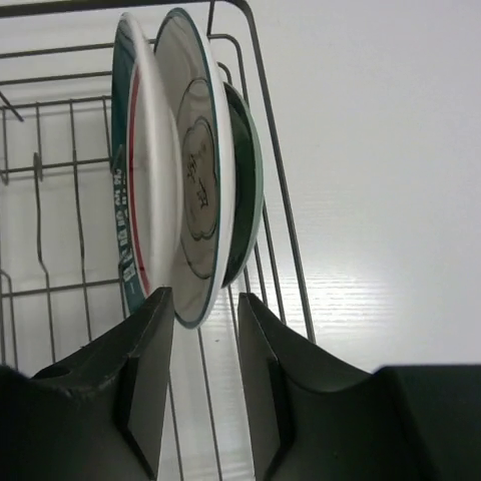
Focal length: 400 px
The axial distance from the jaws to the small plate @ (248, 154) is 11.1cm.
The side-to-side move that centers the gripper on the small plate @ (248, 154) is 2.6cm to the right.
